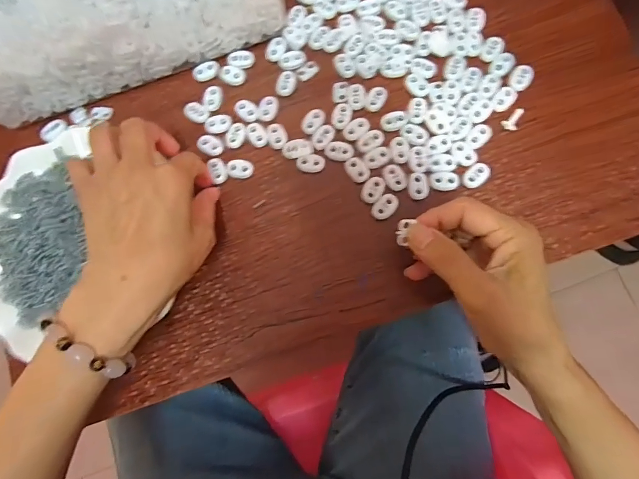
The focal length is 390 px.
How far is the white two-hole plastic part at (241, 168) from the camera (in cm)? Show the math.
Edges: (227, 169), (254, 169)
Real span ≈ 2.3 cm
Span in the image = 254 − 227 = 27 px
Distance = focal length × real span / span in the image = 390 × 2.3 / 27 = 33.2 cm
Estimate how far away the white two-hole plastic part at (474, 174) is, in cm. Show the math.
Edges: (462, 175), (490, 175)
Real span ≈ 2.3 cm
Span in the image = 490 − 462 = 28 px
Distance = focal length × real span / span in the image = 390 × 2.3 / 28 = 32.0 cm
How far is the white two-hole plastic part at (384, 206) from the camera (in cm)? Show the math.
Edges: (374, 217), (396, 196)
Real span ≈ 2.5 cm
Span in the image = √((396 − 374)² + (217 − 196)²) = 30 px
Distance = focal length × real span / span in the image = 390 × 2.5 / 30 = 32.5 cm
